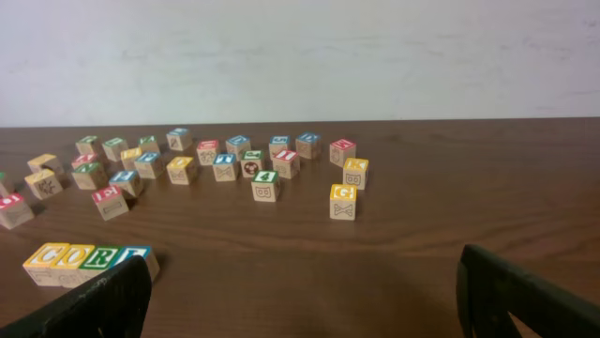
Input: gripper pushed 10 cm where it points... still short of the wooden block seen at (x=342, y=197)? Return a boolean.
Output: True
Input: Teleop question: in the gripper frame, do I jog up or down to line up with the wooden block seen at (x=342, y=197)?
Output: Down
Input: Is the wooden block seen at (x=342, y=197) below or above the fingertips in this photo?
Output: Above
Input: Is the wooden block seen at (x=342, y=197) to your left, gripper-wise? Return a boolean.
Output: False
